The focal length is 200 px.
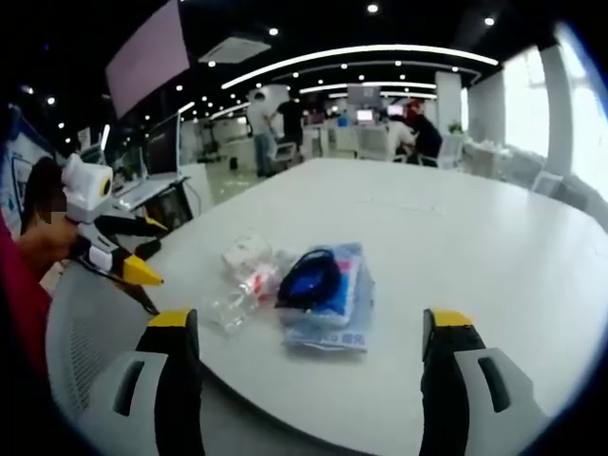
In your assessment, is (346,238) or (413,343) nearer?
(413,343)

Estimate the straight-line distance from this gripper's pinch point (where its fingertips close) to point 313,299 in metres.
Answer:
0.129

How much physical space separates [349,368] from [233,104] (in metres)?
5.765

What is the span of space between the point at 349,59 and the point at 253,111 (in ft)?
9.507

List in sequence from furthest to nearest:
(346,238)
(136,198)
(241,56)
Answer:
(241,56), (136,198), (346,238)

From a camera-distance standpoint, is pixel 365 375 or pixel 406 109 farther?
pixel 406 109

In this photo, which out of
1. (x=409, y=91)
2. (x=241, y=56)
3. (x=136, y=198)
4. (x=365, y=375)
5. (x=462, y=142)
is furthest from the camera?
(x=409, y=91)

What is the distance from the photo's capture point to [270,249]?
0.377 metres

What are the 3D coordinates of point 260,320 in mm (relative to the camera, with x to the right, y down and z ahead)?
(-70, 142, 269)

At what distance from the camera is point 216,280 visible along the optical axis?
1.155 ft

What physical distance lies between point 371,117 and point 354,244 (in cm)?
330.0

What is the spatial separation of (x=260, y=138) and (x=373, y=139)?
213.5 cm

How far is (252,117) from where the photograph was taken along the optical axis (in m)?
3.337

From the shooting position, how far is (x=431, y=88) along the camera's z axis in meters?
3.643

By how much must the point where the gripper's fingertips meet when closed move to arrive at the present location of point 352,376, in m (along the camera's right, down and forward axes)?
(0.041, 0.122, 0.054)

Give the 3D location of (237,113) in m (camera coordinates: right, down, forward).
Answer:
(-1.810, -2.875, 4.441)

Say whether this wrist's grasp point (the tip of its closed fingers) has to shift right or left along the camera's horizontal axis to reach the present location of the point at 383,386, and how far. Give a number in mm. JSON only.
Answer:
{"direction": "right", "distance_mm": 74}

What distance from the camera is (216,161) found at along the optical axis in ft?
15.141

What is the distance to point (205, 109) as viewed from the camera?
4090 mm

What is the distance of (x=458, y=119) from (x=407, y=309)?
5.657 meters

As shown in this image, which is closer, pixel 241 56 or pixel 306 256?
pixel 306 256

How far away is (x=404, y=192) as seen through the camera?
65.2cm

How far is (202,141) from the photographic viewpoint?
4.297 meters

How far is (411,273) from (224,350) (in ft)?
1.072

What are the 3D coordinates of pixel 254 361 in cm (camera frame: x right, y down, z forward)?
(-6.9, 17.6, 20.9)

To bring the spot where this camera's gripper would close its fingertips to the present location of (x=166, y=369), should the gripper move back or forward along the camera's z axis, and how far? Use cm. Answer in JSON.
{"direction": "back", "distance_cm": 7.7}

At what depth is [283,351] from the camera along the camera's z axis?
22.2 cm
